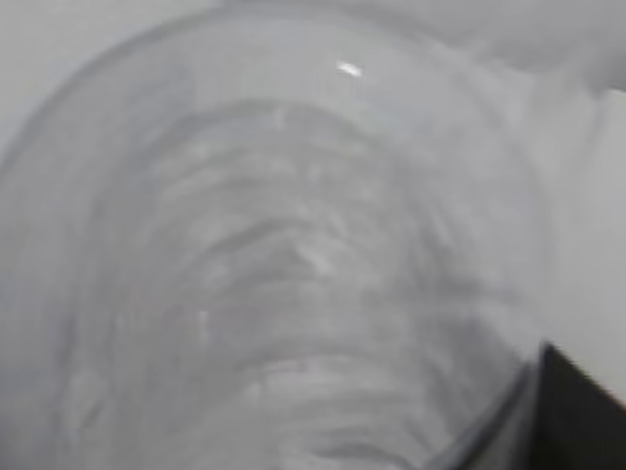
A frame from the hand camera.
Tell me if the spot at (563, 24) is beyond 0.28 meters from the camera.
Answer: yes
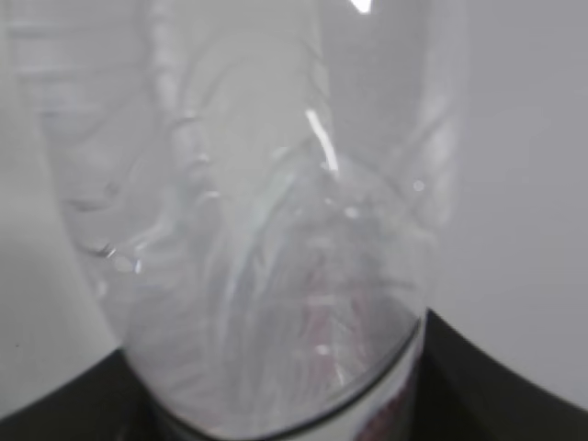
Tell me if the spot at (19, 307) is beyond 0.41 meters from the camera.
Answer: no
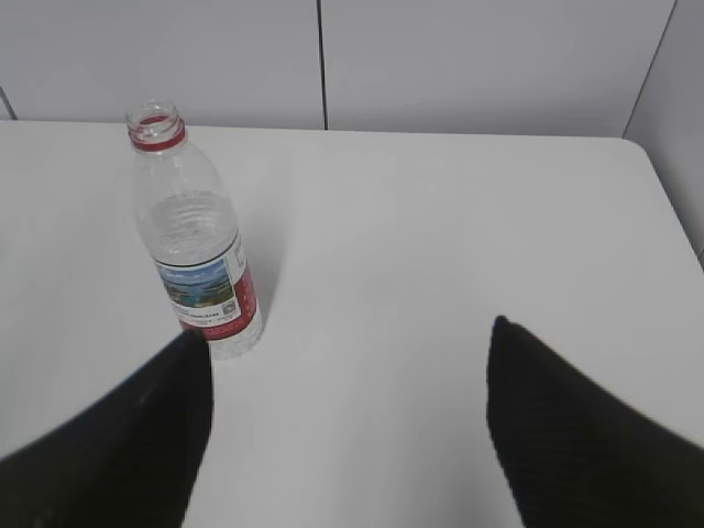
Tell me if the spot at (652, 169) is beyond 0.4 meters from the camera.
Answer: yes
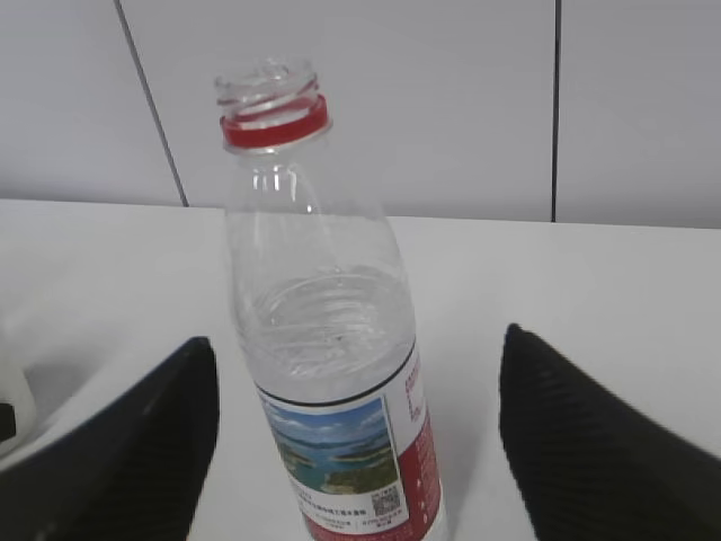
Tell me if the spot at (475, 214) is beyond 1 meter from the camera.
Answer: no
